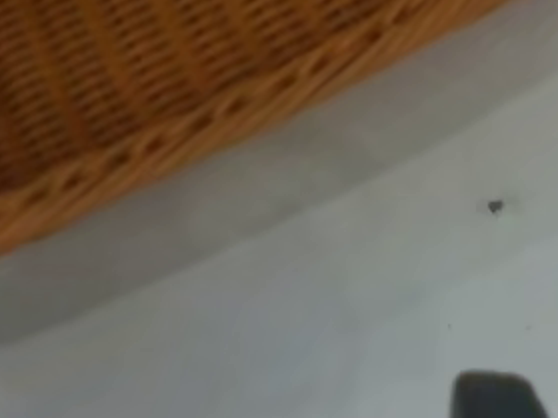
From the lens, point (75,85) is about 41.8 cm away.
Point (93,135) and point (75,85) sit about 2.1 cm from each other.
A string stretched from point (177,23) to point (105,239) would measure 7.8 cm.
